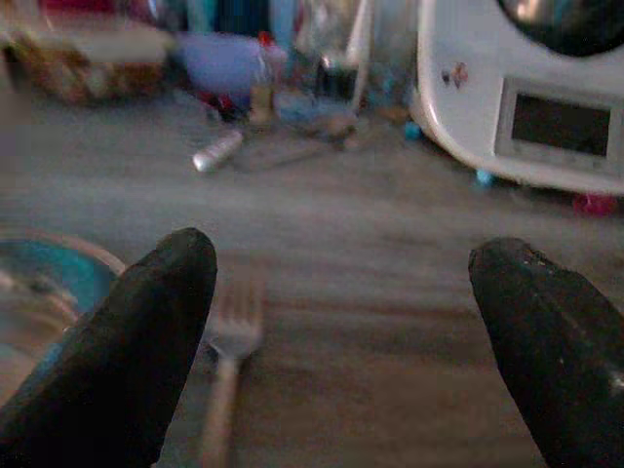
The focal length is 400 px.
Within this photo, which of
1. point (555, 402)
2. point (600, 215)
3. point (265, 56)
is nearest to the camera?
point (555, 402)

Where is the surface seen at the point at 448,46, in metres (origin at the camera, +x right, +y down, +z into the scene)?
(0.137, -0.185, 0.394)

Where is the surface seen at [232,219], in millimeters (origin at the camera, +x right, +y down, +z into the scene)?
(-53, -6, 262)

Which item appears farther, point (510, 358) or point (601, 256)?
point (601, 256)

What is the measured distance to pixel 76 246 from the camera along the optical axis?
0.578 feet

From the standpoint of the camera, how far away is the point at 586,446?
0.198ft

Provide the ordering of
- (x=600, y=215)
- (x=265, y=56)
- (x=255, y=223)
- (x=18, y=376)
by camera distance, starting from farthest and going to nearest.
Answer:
(x=265, y=56) → (x=600, y=215) → (x=255, y=223) → (x=18, y=376)

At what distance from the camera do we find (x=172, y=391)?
74 mm

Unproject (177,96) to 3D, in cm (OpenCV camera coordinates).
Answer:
(-15.6, -15.3, 45.0)

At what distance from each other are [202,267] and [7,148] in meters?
0.312

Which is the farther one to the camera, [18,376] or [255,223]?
[255,223]

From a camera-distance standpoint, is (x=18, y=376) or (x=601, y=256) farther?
(x=601, y=256)

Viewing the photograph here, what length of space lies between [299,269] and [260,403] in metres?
0.087

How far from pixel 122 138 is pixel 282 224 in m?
0.189

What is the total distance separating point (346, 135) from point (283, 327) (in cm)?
29.1

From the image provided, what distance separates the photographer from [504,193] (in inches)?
14.21

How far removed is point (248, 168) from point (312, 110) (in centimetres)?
16.5

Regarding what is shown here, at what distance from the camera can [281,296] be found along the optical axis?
0.205 metres

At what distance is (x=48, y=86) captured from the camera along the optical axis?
0.385 meters

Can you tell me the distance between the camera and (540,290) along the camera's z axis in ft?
0.238

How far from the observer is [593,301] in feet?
0.225

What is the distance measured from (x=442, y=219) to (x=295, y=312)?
0.158 m

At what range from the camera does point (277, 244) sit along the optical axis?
245 mm
